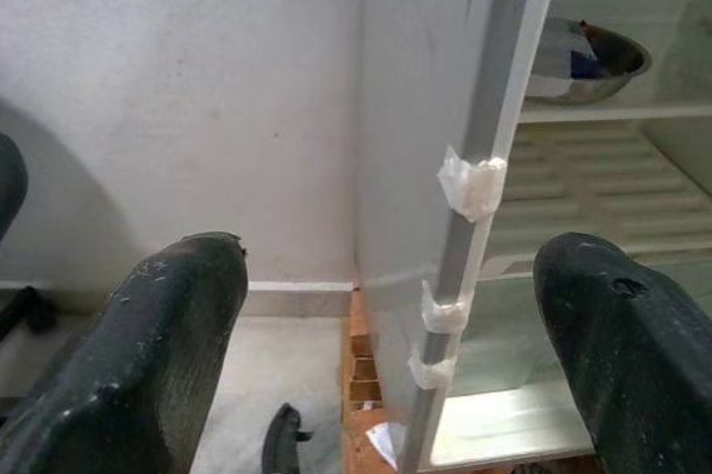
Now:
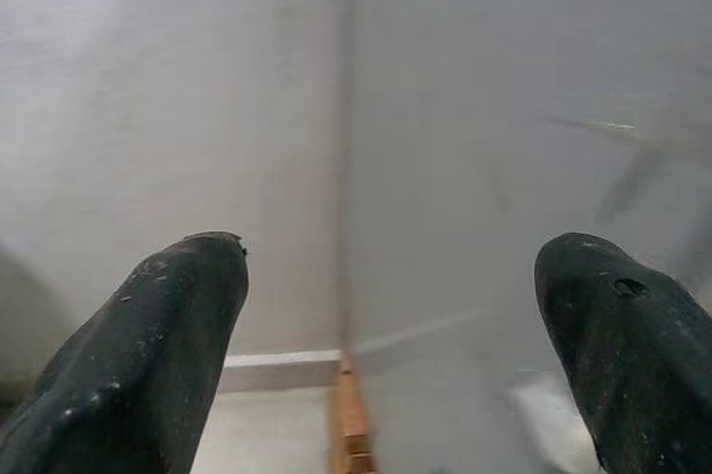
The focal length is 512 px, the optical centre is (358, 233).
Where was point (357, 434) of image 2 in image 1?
[361, 335]
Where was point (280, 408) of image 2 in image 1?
[301, 331]
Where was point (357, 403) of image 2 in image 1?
[364, 312]
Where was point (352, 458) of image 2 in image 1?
[356, 361]
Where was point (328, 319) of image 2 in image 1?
[345, 250]
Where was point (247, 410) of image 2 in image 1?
[272, 331]
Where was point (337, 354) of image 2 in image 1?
[350, 286]
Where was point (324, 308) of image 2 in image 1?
[342, 239]
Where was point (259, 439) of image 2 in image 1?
[281, 354]
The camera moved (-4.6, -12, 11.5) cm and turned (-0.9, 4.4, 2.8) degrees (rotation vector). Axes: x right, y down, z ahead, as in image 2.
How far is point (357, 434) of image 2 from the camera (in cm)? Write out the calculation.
In image 1: (361, 335)
Lens distortion: small
Without the rotation = (361, 335) rotated by (0.9, -4.4, -2.8) degrees = (326, 328)
Parallax in y = 328 - 434 = -106 px
Pixels from centre = 328 - 233 = 95 px
Depth = (focal length * move down - pixels from centre * move ahead) / parallax = (512 * (-12) - 95 * 11.5) / (-106) = (-6144 - 1092.5) / (-106) = -7236.5 / (-106) = 68.3 cm
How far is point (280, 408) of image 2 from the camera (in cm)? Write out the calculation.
In image 1: (301, 331)
Lens distortion: small
Without the rotation = (301, 331) rotated by (0.9, -4.4, -2.8) degrees = (266, 327)
Parallax in y = 327 - 408 = -81 px
Pixels from centre = 327 - 233 = 94 px
Depth = (focal length * move down - pixels from centre * move ahead) / parallax = (512 * (-12) - 94 * 11.5) / (-81) = (-6144 - 1081) / (-81) = -7225 / (-81) = 89.2 cm
